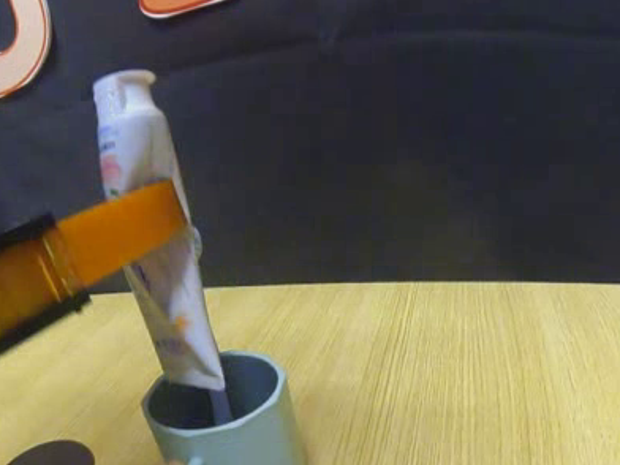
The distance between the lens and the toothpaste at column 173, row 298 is 21.8 cm.
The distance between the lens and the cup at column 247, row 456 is 22.5 cm.
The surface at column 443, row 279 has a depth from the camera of 55.2 cm.
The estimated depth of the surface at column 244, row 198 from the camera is 58.3 cm.
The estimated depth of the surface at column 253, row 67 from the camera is 51.0 cm.
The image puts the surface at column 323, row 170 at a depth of 53.8 cm.
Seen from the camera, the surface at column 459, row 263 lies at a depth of 53.6 cm.
